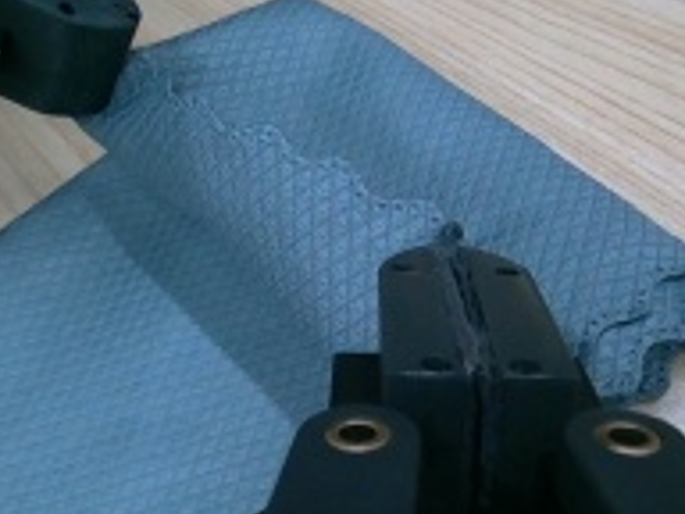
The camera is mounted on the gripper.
Q1. What is the depth value of pixel 501,315, in millimeters? Return JSON.
A1. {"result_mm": 81}

Q2. Say whether pixel 23,16 sits closer to the lens than pixel 230,66 does. Return JSON.
A2. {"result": true}

Q3. Say the depth of pixel 494,73. Answer in millimeters. Return JSON.
A3. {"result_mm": 181}

Q4. Next: depth of pixel 622,116 minus depth of pixel 297,383. Answer in millimeters. Return JSON.
A4. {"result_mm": 42}

